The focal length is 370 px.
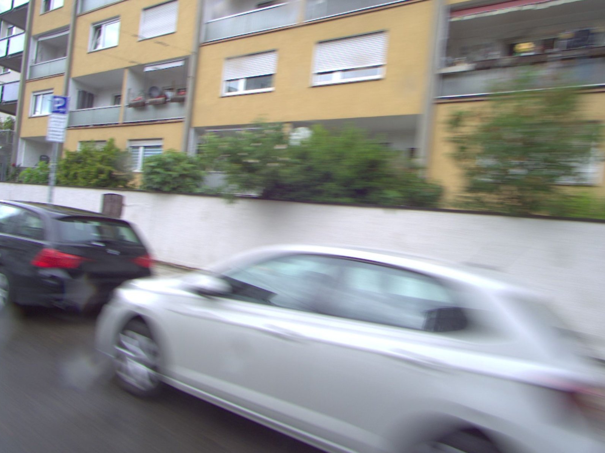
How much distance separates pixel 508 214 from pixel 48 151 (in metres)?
25.4

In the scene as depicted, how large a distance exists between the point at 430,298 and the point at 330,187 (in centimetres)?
469

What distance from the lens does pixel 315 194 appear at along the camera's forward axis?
26.2 feet

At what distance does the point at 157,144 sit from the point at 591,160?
14.8 metres

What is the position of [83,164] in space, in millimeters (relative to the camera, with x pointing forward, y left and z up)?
(13444, 7734, 2100)

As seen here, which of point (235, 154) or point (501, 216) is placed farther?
point (235, 154)

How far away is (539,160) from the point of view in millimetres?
6357

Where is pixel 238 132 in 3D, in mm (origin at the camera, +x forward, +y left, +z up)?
(7679, 1303, 1845)

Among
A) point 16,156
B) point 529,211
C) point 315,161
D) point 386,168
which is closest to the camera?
point 529,211

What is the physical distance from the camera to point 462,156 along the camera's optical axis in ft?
19.7

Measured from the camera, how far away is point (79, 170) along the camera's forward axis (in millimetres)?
13010

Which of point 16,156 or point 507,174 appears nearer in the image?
point 507,174

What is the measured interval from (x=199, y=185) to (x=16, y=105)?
20609 mm

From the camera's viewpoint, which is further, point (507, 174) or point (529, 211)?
point (529, 211)

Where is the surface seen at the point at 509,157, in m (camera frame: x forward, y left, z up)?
(5.56, -3.11, 1.00)

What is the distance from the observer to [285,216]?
828 cm

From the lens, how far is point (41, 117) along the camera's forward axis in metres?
20.7

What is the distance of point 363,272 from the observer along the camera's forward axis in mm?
2513

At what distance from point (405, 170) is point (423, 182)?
73 cm

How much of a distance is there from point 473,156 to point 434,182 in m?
3.70

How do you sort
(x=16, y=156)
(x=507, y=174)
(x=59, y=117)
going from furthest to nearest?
(x=16, y=156)
(x=59, y=117)
(x=507, y=174)

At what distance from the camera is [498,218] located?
612cm

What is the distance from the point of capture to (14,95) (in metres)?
22.4
